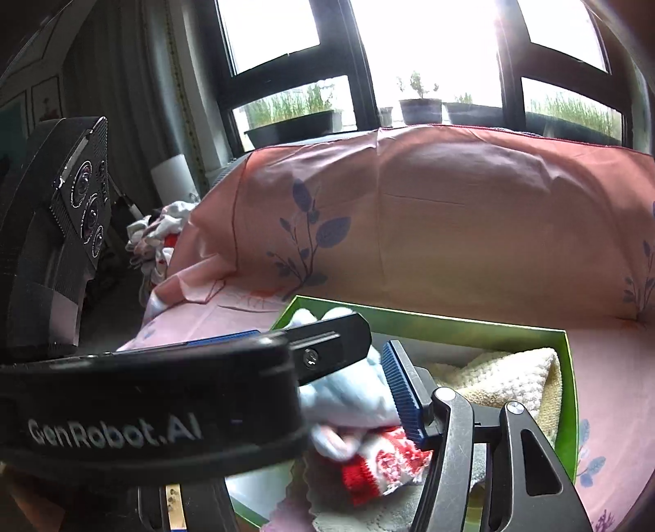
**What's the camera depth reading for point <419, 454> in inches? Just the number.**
4.1

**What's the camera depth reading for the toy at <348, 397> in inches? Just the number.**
3.9

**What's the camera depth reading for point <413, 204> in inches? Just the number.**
11.8

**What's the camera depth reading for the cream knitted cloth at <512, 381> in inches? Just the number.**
5.1

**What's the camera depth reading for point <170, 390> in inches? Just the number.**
1.4

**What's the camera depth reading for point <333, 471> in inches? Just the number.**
5.3

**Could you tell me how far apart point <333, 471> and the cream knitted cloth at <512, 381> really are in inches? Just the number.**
5.4

